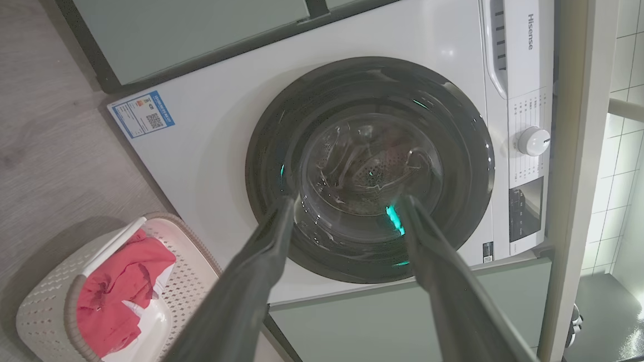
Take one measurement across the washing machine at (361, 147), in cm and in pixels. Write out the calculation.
Actual span ≈ 54.8 cm
Edge pixels: (324, 25), (403, 281)
Span in pixels = √((403 - 324)² + (281 - 25)²) = 268 px
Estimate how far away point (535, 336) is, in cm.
82.1
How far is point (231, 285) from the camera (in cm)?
7.2
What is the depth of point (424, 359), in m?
0.896
